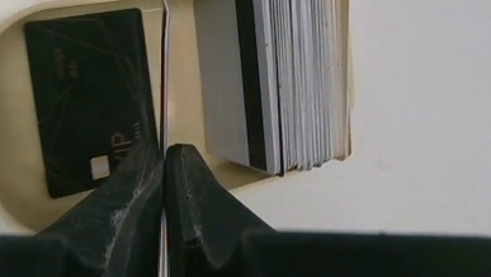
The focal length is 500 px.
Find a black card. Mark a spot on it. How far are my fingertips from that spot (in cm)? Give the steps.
Where the fingertips would meet: pixel (167, 144), depth ≈ 14.9 cm
Black card: pixel (88, 57), depth ≈ 25.0 cm
Ahead = object depth − fingertip depth = 25.0 − 14.9 = 10.1 cm
Right of the fingertips ≈ -4.1 cm
Down from the fingertips ≈ -3.1 cm
Total distance = √(ahead² + right² + down²) = √(10.1² + (-4.1)² + (-3.1)²) = 11.3 cm
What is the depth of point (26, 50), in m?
0.239
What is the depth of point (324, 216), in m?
0.347
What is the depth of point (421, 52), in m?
0.356
